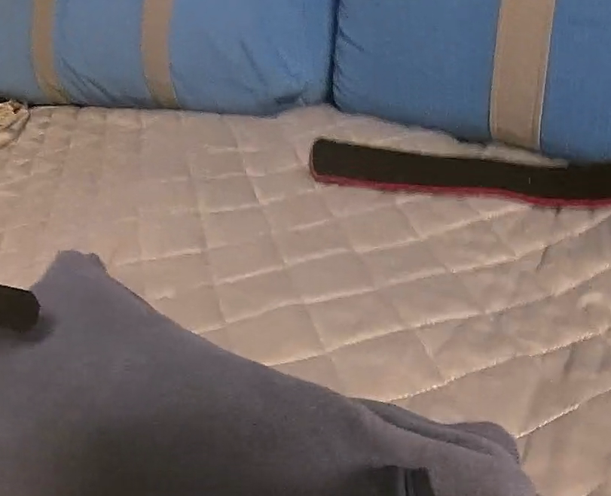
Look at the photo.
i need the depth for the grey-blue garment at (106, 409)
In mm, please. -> 208
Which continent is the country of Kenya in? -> Kenya is in Africa.
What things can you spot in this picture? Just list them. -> Blue cushions, quilted cover, dark strip, grey fabric
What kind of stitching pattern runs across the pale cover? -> A quilted diamond pattern
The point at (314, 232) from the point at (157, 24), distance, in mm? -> 355
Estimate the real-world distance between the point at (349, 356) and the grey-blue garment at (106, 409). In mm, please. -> 127
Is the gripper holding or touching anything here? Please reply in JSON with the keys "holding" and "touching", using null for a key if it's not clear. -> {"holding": null, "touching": null}
